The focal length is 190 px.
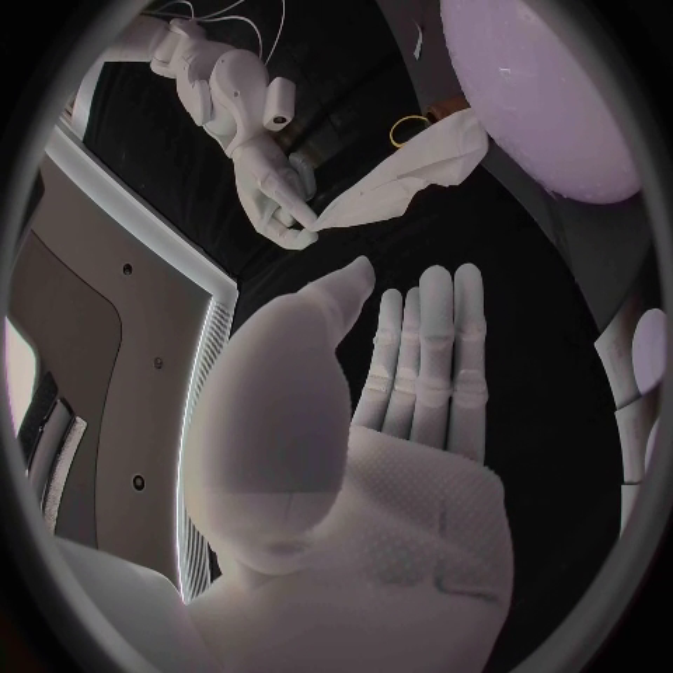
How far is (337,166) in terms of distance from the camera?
100.1 cm

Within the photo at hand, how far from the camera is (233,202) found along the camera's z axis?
1064 mm

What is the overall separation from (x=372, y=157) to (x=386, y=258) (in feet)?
2.094

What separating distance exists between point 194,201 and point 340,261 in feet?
3.745

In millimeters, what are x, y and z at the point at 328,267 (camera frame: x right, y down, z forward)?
(-49, -284, 919)

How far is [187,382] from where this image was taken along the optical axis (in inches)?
41.78

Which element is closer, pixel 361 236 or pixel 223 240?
pixel 361 236

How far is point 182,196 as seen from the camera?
93.4 cm

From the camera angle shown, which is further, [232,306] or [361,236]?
[232,306]

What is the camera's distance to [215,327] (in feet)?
4.322

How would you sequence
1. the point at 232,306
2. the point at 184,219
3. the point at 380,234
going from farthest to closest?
the point at 232,306, the point at 184,219, the point at 380,234

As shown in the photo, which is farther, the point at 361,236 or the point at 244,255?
the point at 244,255

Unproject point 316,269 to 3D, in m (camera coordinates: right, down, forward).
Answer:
(-0.118, -0.288, 0.970)

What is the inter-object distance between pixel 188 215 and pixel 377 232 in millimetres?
1382

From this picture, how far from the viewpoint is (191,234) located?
46.73 inches

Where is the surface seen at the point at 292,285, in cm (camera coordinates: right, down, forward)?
(-26.7, -24.4, 106.0)

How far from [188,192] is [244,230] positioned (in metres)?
0.486

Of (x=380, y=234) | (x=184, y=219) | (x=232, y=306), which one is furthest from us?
(x=232, y=306)

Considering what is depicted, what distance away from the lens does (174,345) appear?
102.4cm

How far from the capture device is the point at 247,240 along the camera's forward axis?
1312mm

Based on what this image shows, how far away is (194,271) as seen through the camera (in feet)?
3.999

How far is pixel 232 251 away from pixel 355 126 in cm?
118.9

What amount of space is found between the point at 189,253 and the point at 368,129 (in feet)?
4.816
